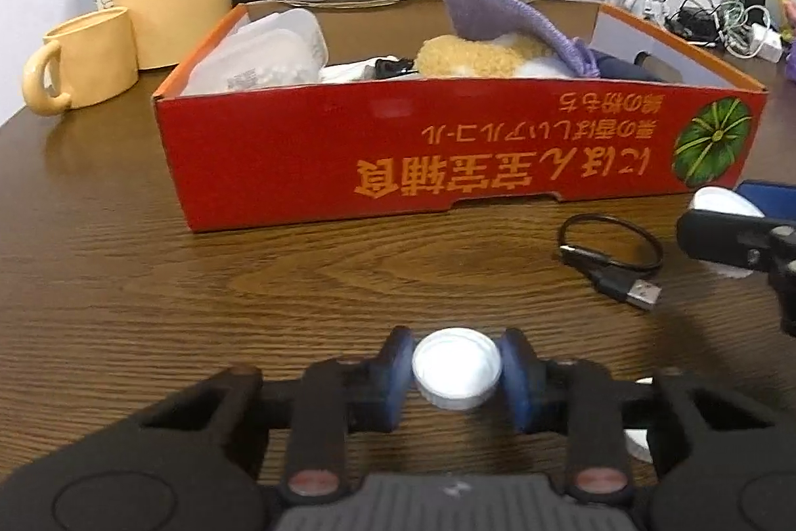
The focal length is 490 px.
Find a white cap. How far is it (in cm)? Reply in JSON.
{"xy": [454, 367], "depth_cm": 14.7}
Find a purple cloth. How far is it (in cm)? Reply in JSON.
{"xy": [497, 18], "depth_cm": 29.8}
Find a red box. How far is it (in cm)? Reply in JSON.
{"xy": [458, 159], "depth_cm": 22.4}
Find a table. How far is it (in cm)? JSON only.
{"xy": [201, 294], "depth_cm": 18.6}
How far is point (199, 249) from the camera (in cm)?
20.8
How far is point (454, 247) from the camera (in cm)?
22.3
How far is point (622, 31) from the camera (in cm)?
39.0
